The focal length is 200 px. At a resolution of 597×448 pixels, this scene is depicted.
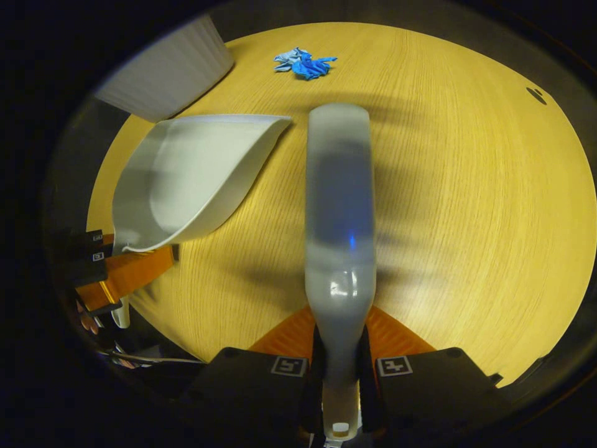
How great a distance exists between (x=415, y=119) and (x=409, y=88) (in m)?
0.051

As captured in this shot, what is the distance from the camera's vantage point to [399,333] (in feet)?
0.269

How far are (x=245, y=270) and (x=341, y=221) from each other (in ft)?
0.335

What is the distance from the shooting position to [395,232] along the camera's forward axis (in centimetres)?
12.5

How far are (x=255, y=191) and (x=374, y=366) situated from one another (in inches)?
6.01

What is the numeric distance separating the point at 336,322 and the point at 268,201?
110mm

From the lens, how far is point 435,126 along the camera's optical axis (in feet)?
0.398

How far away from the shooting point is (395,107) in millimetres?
133

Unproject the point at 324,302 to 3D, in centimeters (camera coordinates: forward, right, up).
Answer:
(8.4, 1.1, -4.0)

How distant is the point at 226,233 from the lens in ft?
0.526

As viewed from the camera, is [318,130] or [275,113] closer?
[318,130]

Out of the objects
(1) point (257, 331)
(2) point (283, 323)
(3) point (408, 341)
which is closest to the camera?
(3) point (408, 341)

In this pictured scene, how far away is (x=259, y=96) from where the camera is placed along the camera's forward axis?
0.565 feet

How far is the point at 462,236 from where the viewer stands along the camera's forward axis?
0.110 meters

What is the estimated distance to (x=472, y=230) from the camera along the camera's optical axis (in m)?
0.108

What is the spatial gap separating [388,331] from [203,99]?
336mm

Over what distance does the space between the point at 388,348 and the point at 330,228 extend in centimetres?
7.4

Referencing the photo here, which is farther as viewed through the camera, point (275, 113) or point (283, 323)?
point (275, 113)

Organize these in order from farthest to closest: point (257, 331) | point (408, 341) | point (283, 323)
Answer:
point (257, 331), point (283, 323), point (408, 341)

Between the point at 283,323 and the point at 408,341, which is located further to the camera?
the point at 283,323

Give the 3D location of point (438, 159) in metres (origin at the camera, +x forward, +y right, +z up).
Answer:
(0.118, 0.105, 0.059)

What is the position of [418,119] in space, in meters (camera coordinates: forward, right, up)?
(0.126, 0.098, 0.106)

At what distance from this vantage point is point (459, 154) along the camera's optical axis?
0.113 m
